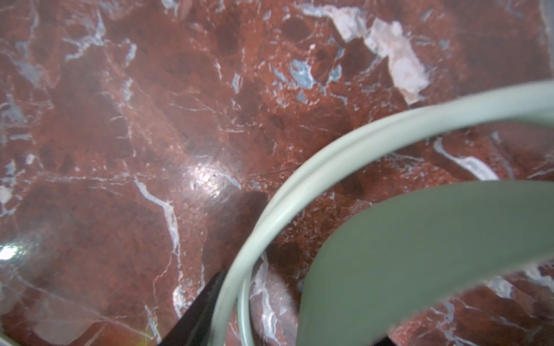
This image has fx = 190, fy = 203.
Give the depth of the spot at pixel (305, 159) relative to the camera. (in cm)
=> 8.3 cm
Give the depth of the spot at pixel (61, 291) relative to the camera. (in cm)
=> 10.2 cm
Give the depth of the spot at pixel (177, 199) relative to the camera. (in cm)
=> 8.9 cm
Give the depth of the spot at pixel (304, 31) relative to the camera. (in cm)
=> 7.3 cm
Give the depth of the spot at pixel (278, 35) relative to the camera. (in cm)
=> 7.3 cm
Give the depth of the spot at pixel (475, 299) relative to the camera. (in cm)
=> 9.7 cm
